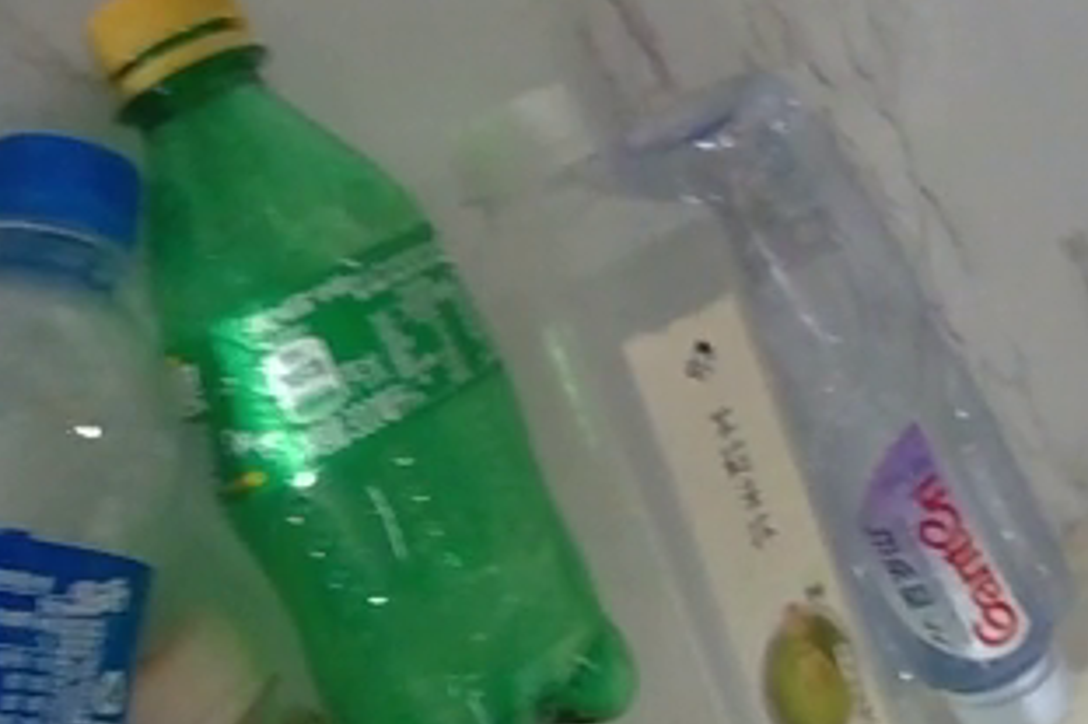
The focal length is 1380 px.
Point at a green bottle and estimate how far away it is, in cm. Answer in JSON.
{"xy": [327, 348], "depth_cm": 23.6}
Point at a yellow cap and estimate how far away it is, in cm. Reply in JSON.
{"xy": [173, 22], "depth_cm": 25.6}
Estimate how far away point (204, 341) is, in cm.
24.1
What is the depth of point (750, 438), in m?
0.284
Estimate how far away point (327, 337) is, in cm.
23.6
